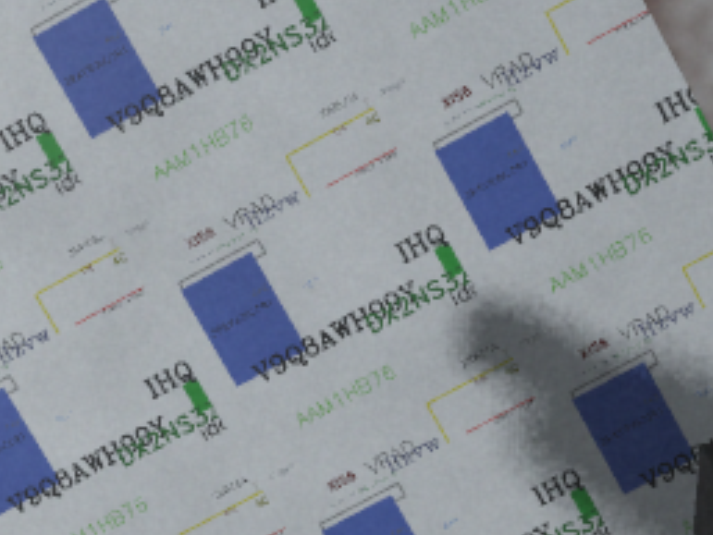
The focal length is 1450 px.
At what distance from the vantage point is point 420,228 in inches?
10.33

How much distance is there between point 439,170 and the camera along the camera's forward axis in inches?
10.24

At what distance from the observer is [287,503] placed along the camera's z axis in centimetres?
27.3

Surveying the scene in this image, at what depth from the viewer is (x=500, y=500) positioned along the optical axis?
0.273 meters

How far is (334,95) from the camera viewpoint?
0.257m
